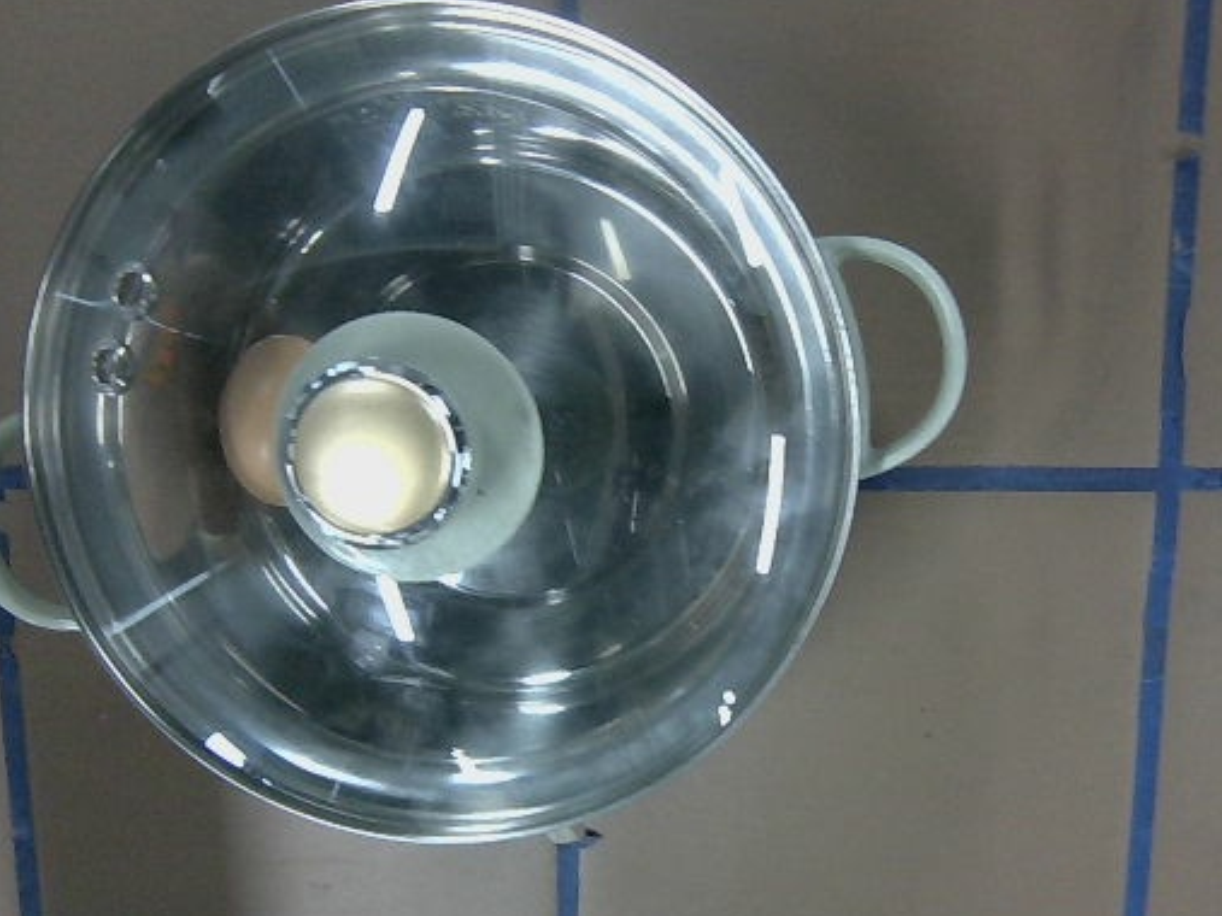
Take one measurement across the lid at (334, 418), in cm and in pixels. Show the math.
True span ≈ 24.0 cm
Edges: (27, 418), (852, 418)
Span in the image = 852 - 27 = 825 px
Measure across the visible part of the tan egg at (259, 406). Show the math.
True span ≈ 5.1 cm
Edges: (246, 485), (271, 338)
Span in the image = sqrt((271 - 246)^2 + (485 - 338)^2) = 149 px
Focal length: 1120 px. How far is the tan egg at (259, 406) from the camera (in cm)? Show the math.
Depth = focal length * true span / span in the image = 1120 * 5.1 / 149 = 38.3 cm
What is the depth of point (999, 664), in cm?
46.8
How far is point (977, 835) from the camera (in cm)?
48.0
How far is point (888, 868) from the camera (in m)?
0.483
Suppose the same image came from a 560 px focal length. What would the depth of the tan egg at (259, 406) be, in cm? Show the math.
Depth = focal length * true span / span in the image = 560 * 5.1 / 149 = 19.2 cm
